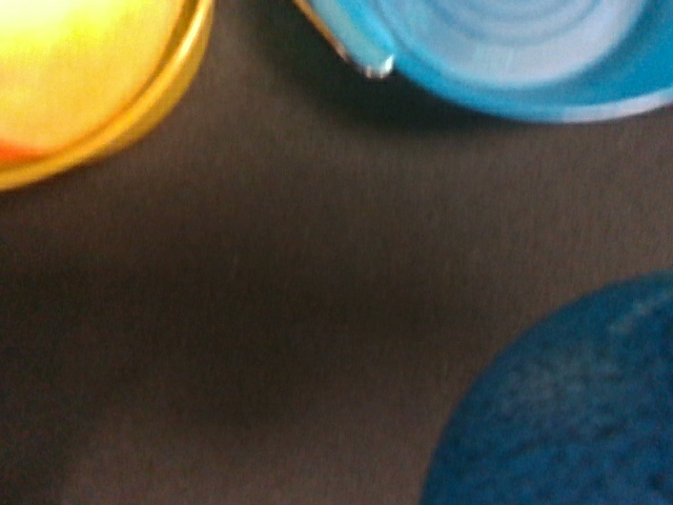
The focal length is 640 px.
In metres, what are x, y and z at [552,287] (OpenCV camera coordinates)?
(0.062, 0.010, 0.185)

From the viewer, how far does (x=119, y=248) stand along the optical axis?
0.187 m

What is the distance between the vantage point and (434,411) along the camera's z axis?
186mm

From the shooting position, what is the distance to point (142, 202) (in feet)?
0.613

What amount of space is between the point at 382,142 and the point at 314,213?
1.12 inches

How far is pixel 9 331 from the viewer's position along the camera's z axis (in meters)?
0.187

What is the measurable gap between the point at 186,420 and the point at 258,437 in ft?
0.070

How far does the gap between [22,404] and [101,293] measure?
0.129 ft

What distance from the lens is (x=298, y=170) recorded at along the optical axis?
0.187m

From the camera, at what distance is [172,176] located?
187 millimetres

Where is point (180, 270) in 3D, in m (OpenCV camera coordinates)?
(-0.046, 0.005, 0.187)

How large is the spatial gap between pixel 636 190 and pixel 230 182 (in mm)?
117

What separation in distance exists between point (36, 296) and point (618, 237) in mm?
169

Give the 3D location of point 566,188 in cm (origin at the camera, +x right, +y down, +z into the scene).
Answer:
(6.6, -1.9, 18.5)

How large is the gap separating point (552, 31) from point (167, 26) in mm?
110

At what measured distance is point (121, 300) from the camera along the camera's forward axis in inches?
7.37

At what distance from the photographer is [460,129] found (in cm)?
18.6

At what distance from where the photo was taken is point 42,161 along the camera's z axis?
0.472 ft
